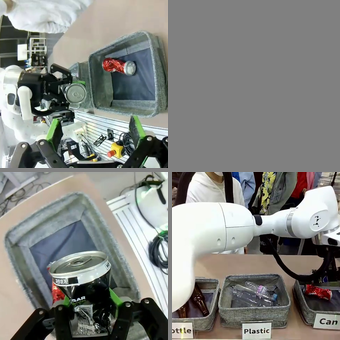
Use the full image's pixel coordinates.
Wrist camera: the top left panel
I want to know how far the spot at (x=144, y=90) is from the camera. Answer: 37.0 cm
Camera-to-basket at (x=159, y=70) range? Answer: 27.3 cm
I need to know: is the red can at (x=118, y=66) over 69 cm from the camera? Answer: no
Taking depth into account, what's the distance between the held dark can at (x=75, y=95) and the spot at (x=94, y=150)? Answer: 80.6 cm
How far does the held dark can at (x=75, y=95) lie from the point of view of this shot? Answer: 33.9 cm
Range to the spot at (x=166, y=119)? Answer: 31.0 cm
